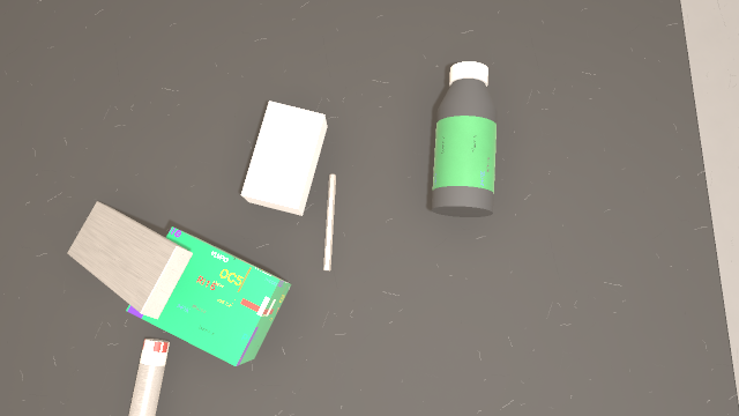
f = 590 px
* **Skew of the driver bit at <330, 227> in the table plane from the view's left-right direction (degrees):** 87°
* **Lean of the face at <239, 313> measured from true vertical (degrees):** 90°
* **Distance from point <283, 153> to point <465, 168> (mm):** 137 mm
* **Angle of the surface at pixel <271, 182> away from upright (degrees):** 90°
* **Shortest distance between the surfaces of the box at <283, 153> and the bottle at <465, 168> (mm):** 87 mm
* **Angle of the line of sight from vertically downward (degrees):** 10°
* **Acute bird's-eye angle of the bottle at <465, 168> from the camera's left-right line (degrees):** 86°
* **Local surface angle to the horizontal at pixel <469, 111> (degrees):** 4°
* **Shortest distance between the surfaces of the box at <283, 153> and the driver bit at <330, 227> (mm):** 12 mm
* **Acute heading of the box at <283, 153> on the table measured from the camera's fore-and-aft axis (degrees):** 13°
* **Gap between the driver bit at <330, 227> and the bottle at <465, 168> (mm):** 78 mm
